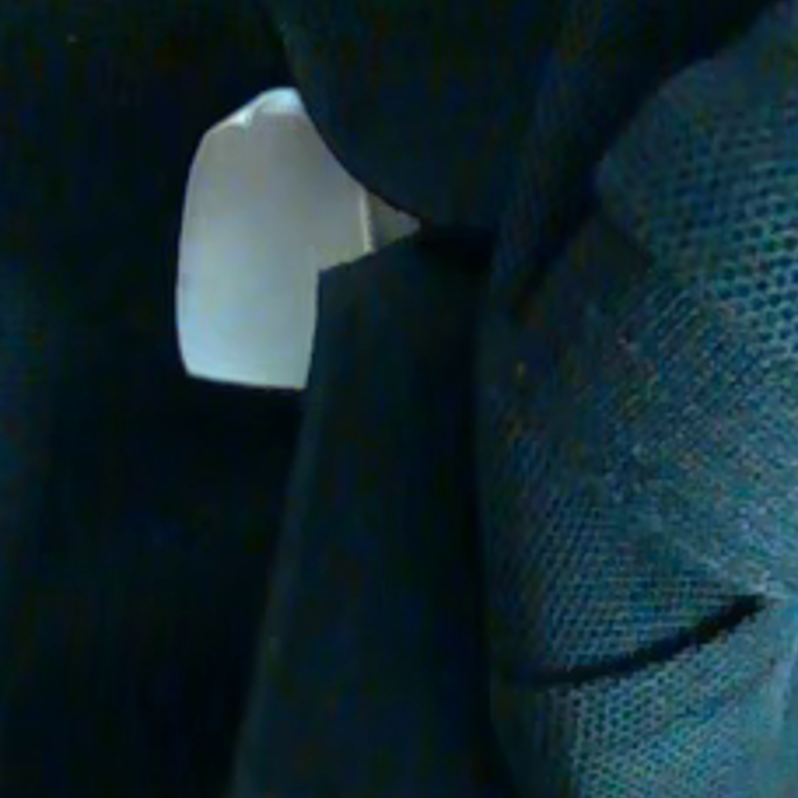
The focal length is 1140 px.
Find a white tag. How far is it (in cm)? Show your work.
Pixel: (285, 218)
Edges: (183, 363), (328, 153)
Size in pixels = √((328 - 183)² + (363 - 153)²) = 255 px
Physical size ≈ 2.4 cm
Distance from the camera = focal length × physical size / size in pixels = 1140 × 2.4 / 255 = 10.7 cm
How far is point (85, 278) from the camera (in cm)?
10.7
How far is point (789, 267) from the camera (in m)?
0.07
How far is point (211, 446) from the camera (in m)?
0.11
